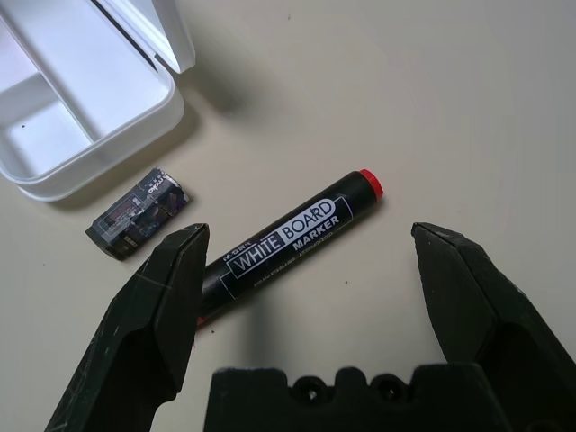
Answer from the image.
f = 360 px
Depth of the surface at (19, 336) from the viewer?

149 mm

For this image, determine the depth of the surface at (463, 163).

168 mm

Tell me the distance from the viewpoint to the marker at (288, 238).

142 mm

